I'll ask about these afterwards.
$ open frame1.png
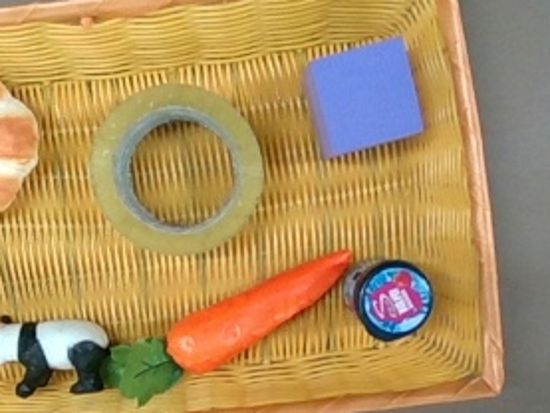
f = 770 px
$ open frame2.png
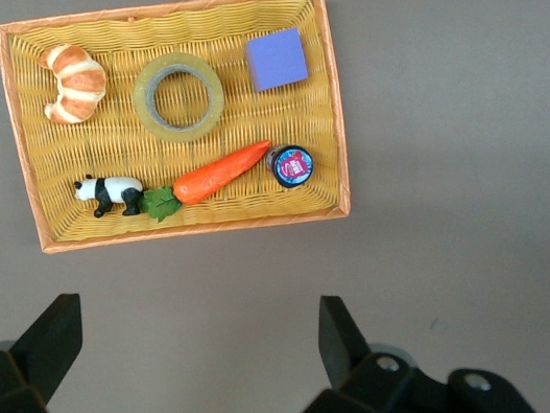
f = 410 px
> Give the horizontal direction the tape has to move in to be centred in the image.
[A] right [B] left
A
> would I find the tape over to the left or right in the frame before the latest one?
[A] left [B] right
A
